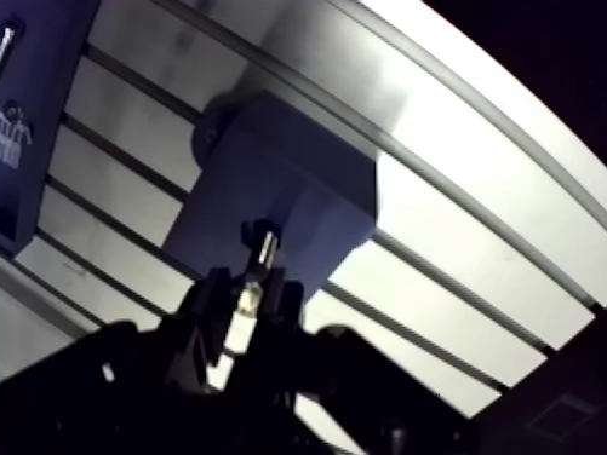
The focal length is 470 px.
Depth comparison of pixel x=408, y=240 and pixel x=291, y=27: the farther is pixel x=408, y=240.
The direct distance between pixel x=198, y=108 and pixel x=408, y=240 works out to 14.7 centimetres.
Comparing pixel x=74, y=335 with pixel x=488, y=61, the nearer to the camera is pixel x=488, y=61.
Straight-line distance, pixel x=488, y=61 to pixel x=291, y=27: 10.5 centimetres.
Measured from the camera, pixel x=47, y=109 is 24.8 centimetres away.
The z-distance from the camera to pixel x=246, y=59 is 23.8 centimetres.
